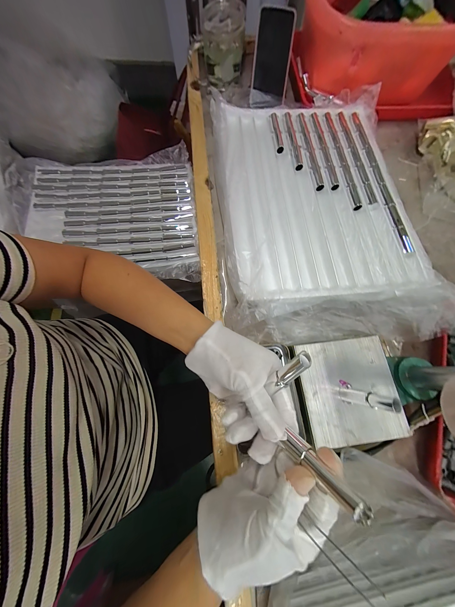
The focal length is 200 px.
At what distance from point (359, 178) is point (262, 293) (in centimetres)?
31.2

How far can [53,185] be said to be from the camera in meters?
0.541

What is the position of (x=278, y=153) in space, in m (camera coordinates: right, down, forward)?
(0.101, -0.300, 0.401)

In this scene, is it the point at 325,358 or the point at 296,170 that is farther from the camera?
the point at 296,170

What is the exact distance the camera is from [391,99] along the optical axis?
1.494 ft

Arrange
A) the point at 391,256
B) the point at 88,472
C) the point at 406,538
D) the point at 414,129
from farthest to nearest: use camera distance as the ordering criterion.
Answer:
the point at 414,129 → the point at 391,256 → the point at 406,538 → the point at 88,472

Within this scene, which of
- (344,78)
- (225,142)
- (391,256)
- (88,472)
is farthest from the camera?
(344,78)

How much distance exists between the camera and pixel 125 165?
0.584m

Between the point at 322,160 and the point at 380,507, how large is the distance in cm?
55.0

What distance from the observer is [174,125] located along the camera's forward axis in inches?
27.32

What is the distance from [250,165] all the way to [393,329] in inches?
14.84

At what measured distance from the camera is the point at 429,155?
1.425 ft

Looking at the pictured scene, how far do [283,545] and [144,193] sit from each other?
2.235 ft

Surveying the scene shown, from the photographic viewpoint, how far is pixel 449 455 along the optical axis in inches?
10.13

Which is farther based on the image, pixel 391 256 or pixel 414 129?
pixel 414 129

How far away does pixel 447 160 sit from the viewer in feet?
1.330

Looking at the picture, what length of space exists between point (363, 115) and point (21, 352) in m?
0.704

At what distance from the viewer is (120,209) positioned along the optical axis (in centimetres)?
53.6

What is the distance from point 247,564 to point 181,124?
1019 mm

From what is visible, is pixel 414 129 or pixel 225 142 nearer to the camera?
pixel 225 142

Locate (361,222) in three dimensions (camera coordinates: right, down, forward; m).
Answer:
(0.237, -0.144, 0.355)

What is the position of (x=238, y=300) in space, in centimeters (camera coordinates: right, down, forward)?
(1.6, -0.5, 28.5)

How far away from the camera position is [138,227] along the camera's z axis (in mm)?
523
